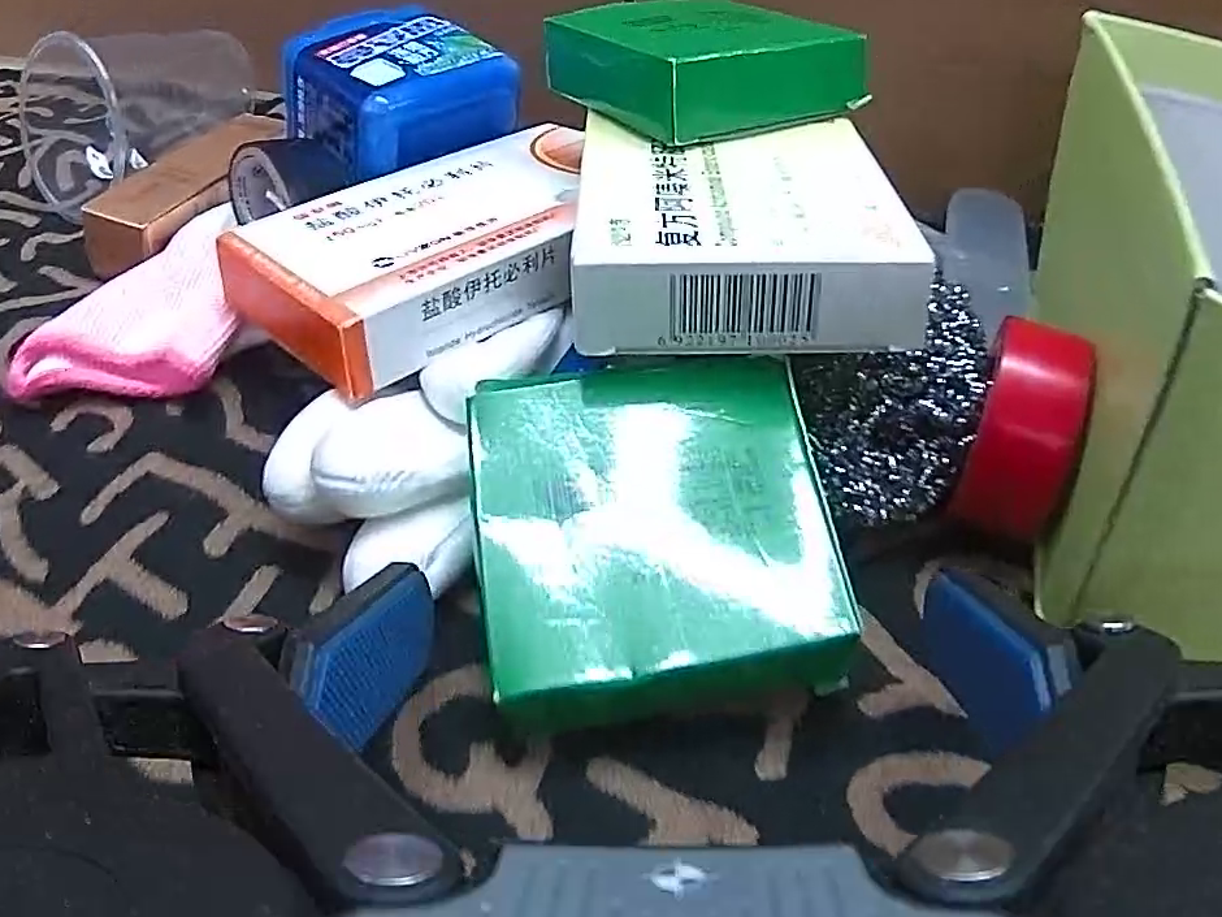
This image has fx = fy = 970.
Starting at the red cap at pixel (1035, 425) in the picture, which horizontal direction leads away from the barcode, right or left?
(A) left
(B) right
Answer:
B
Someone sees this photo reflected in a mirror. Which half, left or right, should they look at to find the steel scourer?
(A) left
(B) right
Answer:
A
